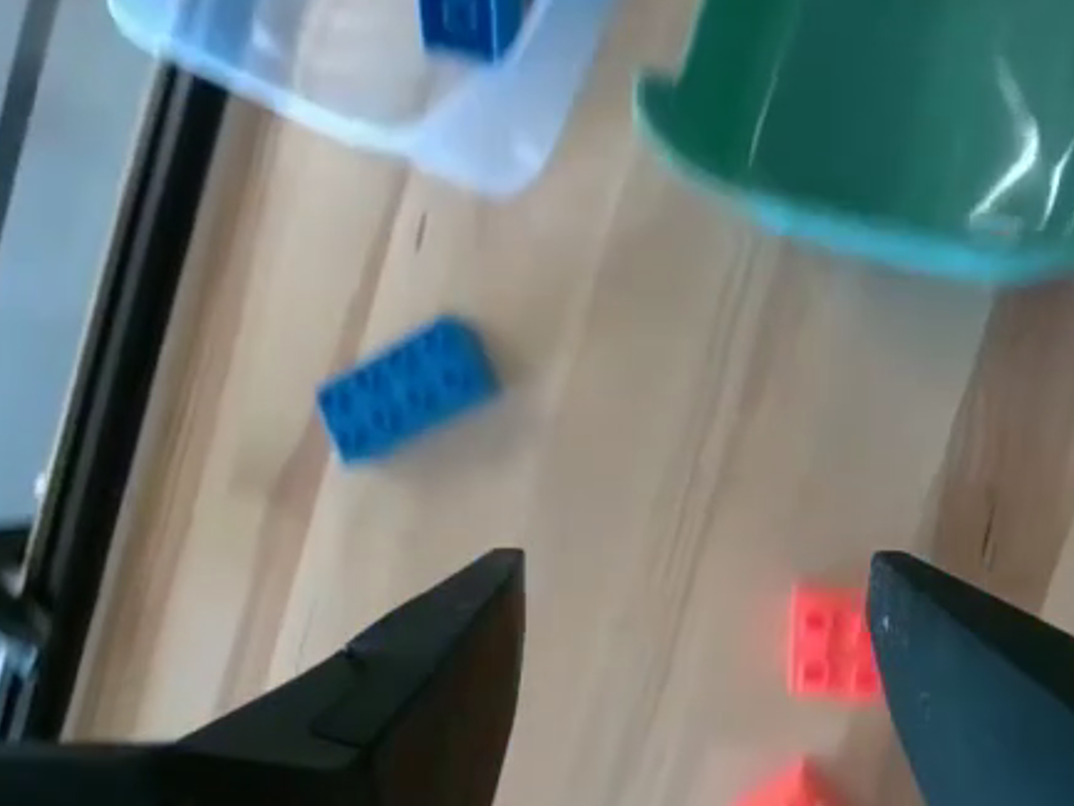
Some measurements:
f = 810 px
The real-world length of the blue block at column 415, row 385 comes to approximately 2.6 inches.
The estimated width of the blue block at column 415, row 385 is 1.3 inches.
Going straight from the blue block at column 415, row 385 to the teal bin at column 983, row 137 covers 8.3 inches.
